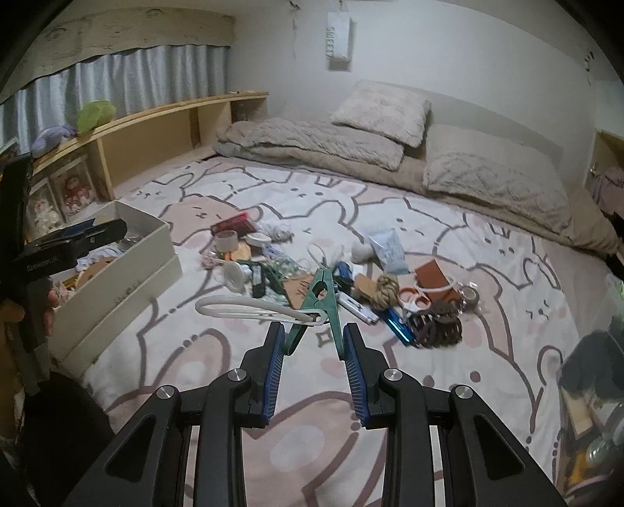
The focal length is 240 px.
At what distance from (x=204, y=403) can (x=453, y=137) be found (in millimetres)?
1096

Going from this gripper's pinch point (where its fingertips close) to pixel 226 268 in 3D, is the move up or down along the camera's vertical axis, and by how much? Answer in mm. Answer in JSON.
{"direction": "up", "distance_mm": 39}

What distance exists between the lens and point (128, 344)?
28.4cm

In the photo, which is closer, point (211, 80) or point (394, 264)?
point (394, 264)

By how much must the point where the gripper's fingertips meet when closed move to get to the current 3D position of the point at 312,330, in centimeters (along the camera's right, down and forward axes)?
(-0.4, 5.1, 21.0)

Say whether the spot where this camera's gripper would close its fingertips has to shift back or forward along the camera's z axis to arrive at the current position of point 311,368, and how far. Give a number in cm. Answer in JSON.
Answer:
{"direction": "forward", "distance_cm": 16.3}

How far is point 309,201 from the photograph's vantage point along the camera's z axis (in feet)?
2.17

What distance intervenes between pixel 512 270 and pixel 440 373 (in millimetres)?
380

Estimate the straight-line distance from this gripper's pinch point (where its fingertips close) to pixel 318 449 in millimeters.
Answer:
176

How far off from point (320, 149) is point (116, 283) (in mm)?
810

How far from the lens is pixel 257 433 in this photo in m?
0.22

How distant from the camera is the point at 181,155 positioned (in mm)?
1015

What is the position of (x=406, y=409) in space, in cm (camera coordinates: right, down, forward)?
(2.7, 4.1, 5.8)

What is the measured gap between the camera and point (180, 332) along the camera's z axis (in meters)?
0.32

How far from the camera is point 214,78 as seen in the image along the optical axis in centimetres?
103.3

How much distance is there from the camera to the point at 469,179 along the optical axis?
67.1 centimetres

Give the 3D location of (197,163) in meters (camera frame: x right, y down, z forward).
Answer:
(-0.511, -0.463, 0.891)

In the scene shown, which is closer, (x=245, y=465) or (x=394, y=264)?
(x=245, y=465)

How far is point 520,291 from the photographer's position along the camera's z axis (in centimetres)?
39.1

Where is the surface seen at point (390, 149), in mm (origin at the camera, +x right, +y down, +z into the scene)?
(291, -462, 813)

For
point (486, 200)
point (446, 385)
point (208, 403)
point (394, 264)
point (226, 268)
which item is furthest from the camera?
point (486, 200)

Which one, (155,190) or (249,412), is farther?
(155,190)

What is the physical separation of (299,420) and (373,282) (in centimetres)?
25.3

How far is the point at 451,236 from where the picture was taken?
21.55 inches

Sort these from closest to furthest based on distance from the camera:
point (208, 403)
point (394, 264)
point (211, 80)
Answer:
point (208, 403) < point (394, 264) < point (211, 80)

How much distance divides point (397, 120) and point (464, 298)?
2.592 ft

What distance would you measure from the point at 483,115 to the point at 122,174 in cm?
171.4
